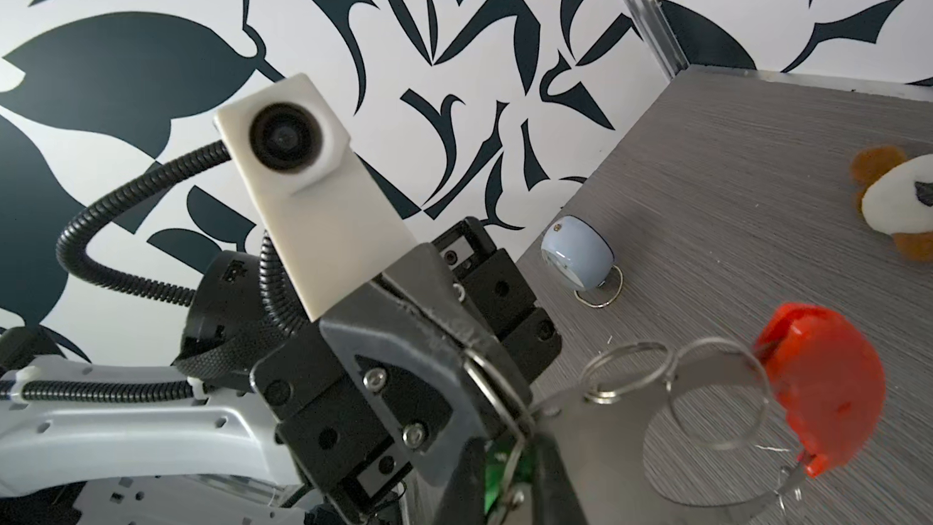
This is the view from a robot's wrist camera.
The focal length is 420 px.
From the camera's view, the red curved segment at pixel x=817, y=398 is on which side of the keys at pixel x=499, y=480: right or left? Right.
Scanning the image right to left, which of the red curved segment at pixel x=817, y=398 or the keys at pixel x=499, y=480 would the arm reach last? The keys.
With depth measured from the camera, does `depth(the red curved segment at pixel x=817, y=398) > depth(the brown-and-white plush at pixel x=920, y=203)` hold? No.
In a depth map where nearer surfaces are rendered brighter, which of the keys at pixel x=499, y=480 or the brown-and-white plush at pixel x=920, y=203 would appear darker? The brown-and-white plush.
